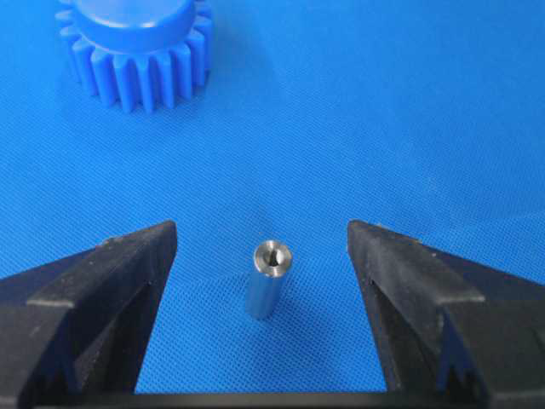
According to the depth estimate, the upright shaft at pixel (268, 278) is 17.3 cm from the camera.
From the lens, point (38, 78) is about 25.9 cm away.
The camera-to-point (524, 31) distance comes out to 30.5 cm.
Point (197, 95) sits 26.4 cm from the camera.
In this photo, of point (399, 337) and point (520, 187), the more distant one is point (520, 187).
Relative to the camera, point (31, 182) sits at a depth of 23.3 cm.
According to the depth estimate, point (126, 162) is 24.2 cm from the camera.
